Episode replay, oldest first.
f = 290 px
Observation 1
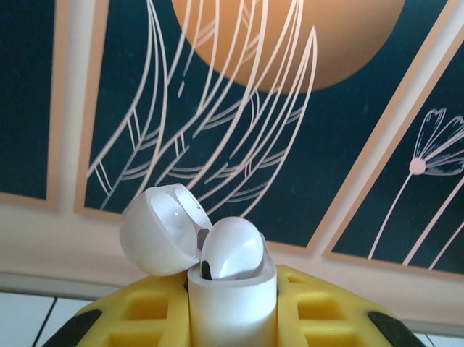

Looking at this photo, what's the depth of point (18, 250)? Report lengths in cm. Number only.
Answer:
36.5
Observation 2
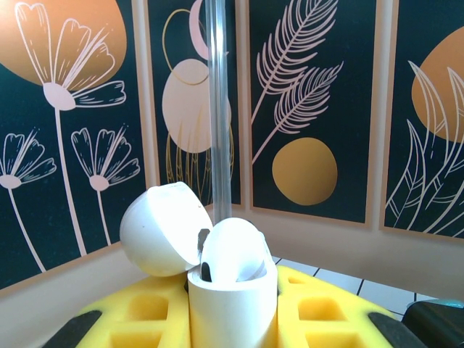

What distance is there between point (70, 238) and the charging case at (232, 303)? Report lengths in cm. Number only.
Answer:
57.1
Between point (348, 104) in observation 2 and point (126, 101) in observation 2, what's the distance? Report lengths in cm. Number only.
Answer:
49.9
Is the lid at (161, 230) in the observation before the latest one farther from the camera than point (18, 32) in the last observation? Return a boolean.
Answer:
False
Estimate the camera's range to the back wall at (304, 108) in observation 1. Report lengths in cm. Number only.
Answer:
31.9
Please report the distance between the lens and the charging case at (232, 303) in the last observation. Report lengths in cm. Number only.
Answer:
4.7
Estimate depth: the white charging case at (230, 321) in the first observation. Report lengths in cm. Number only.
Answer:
6.2
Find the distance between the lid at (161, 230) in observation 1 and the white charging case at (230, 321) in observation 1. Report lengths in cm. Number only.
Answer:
2.5
